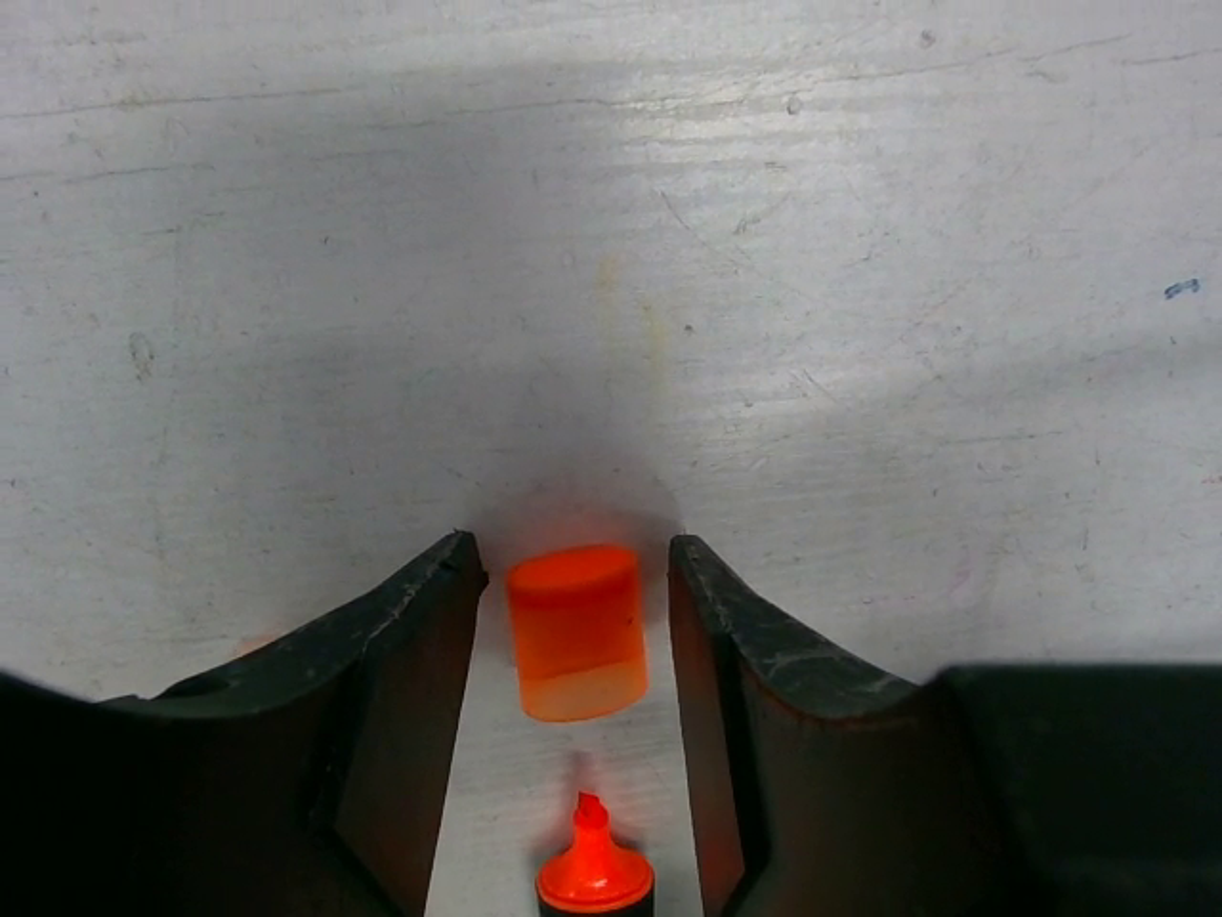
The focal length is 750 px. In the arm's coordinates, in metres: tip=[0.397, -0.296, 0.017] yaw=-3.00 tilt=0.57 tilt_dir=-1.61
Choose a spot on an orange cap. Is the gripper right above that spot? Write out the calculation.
Orange cap: at (575, 600)
Where the gripper would land: (569, 550)
Offset right in the picture: about 0.000 m
Offset up in the picture: about -0.006 m
Picture right, in the arm's axes = (cos(yaw), sin(yaw)) = (cos(-3.00), sin(-3.00)) = (-0.990, -0.141)
Picture up, in the arm's axes = (-sin(yaw), cos(yaw)) = (0.141, -0.990)
Move = offset right * picture right + offset up * picture up = 0.000 * (-0.990, -0.141) + (-0.006) * (0.141, -0.990) = (-0.001, 0.006) m
Goal = tip + move = (0.397, -0.296) + (-0.001, 0.006) = (0.396, -0.290) m
Distance to move = sqrt((-0.001)^2 + 0.006^2) = 0.006 m
Lined up (within 0.02 m)? 0.006 < 0.02, so yes
